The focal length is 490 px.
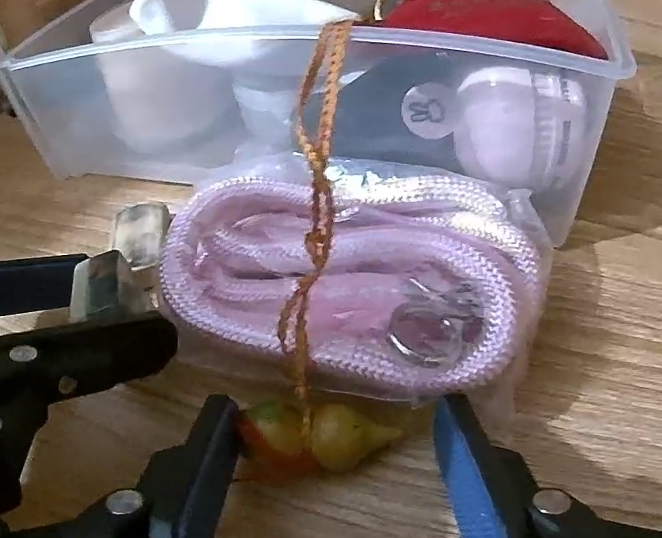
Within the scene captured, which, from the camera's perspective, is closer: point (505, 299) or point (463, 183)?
point (505, 299)

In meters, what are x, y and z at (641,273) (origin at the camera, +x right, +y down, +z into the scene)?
(0.108, 0.001, 0.146)

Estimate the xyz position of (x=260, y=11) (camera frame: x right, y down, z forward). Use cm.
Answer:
(-2.4, -8.8, 15.0)

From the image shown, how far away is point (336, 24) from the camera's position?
0.125 meters

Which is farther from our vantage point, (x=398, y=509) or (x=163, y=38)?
(x=163, y=38)

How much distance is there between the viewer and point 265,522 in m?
0.112

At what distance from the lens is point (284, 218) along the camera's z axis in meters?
0.156

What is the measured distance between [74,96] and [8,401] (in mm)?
147

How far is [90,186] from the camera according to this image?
0.227 metres

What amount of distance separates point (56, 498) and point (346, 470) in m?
0.090

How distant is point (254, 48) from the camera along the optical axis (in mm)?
138

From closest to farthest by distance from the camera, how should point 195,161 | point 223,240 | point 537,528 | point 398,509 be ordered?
point 537,528
point 398,509
point 223,240
point 195,161

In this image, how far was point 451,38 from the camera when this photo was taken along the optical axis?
11.5 centimetres

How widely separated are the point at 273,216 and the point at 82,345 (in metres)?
0.074

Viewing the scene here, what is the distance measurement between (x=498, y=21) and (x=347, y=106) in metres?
0.055

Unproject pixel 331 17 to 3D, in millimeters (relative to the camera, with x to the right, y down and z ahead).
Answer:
(0, -82, 144)

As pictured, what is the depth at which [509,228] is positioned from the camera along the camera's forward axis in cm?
13.1

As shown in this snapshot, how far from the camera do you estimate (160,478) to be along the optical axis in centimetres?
7.9

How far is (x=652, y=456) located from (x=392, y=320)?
3.29 inches

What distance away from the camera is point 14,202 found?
23.3cm

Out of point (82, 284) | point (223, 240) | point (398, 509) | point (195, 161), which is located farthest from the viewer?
point (195, 161)

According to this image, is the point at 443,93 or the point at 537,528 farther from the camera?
the point at 443,93

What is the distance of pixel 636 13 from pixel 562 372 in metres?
0.325
